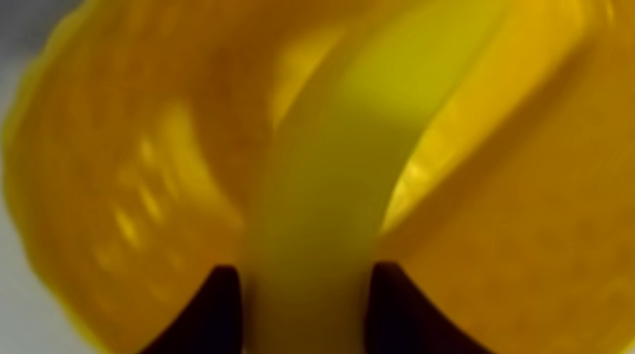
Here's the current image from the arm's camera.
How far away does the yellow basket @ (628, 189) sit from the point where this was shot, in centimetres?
19.5 cm.
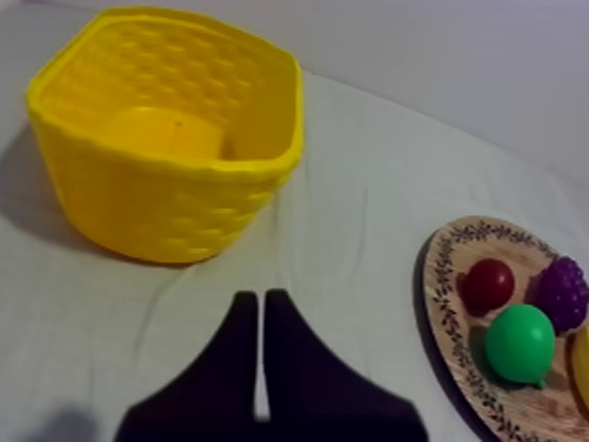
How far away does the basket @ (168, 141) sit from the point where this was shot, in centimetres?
46.4 cm.
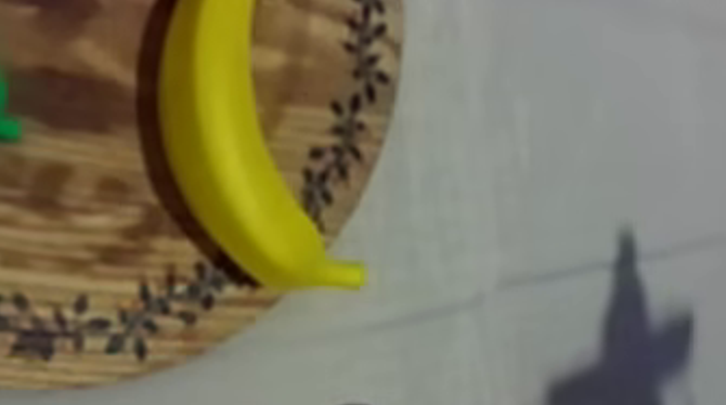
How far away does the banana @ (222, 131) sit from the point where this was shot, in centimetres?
32.2 cm.
